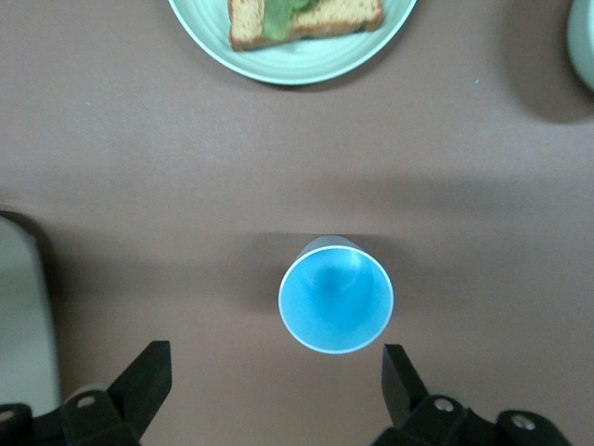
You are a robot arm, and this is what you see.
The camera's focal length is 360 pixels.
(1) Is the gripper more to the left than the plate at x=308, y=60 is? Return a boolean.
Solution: true
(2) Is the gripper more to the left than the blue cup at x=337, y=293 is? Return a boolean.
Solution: true
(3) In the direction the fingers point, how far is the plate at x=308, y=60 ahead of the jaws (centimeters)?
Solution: 13.7 cm
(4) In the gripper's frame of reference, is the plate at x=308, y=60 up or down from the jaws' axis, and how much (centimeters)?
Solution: up by 18.3 cm
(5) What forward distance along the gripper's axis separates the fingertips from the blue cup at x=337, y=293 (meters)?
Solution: 0.158 m
